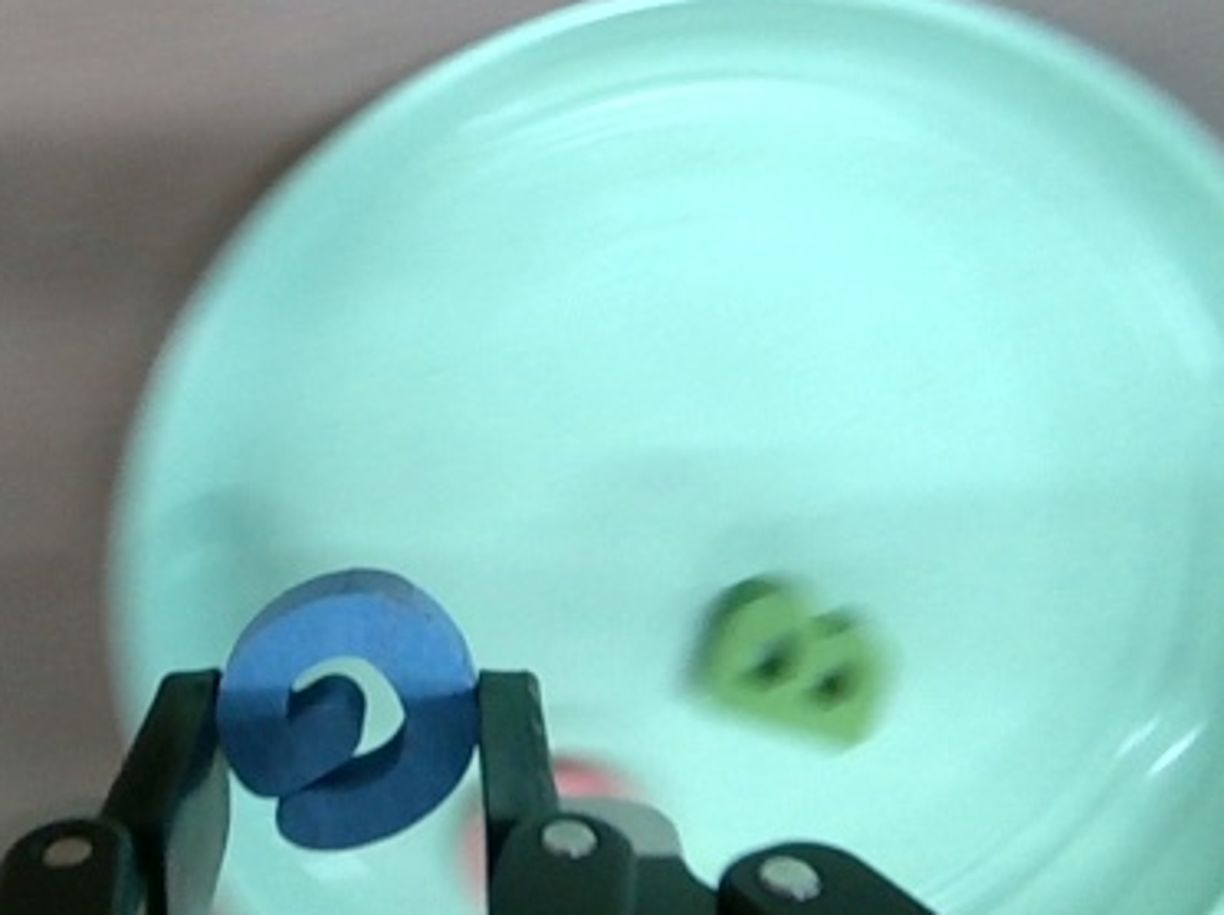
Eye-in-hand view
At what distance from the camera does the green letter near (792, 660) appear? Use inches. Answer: 8.6
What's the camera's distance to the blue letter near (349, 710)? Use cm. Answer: 15.1
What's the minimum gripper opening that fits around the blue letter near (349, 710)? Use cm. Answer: 3.1
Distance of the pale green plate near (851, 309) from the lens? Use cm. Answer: 21.4
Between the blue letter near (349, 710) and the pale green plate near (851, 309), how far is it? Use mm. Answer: 112
